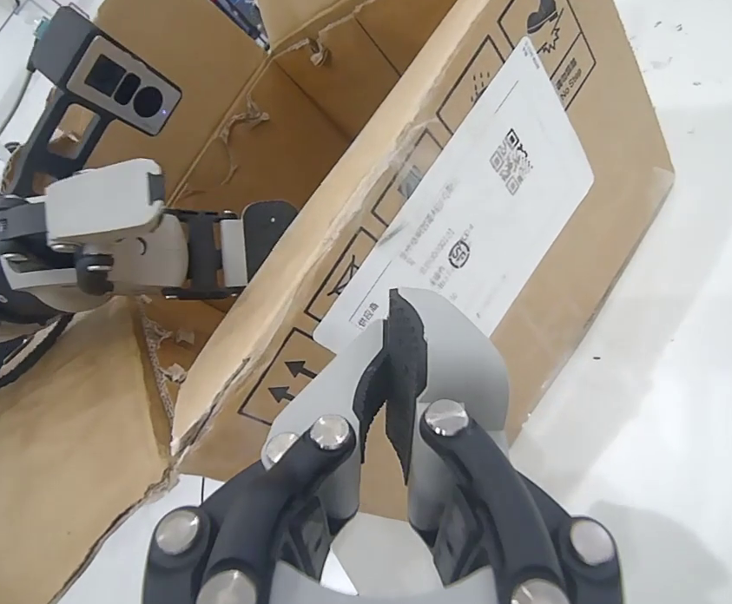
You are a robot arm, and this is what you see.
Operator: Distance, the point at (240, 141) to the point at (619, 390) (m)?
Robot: 0.298m
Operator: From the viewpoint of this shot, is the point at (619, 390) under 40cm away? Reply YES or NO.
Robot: YES
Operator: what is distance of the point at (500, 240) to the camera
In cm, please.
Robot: 16.5cm
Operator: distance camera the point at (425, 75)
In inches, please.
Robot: 5.2in
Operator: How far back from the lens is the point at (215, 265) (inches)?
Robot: 9.3in
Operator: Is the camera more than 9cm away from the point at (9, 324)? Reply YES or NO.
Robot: YES
